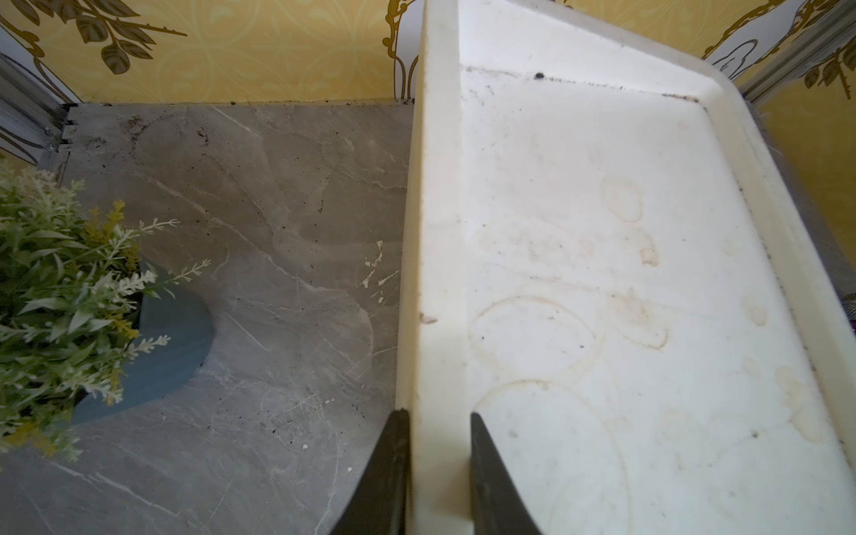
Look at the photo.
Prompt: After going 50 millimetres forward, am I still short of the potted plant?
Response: yes

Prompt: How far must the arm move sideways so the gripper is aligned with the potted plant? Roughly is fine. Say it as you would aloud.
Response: one hundred ninety-five millimetres left

